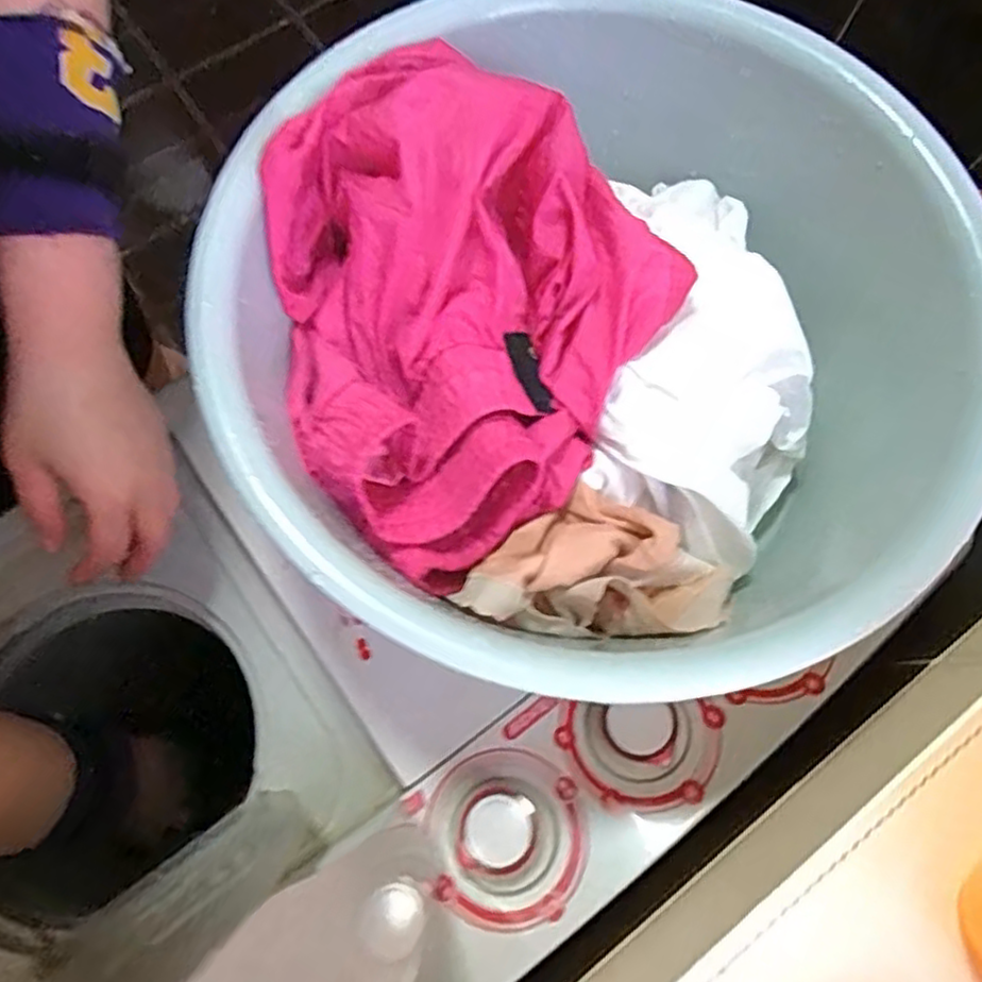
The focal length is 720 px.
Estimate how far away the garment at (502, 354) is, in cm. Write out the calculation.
Endpoints: (277, 129), (570, 499)
Actual size ≈ 25.0 cm
Apparent size = √((570 - 277)² + (499 - 129)²) = 472 px
Distance from the camera = focal length · actual size / apparent size = 720 · 25.0 / 472 = 38.1 cm
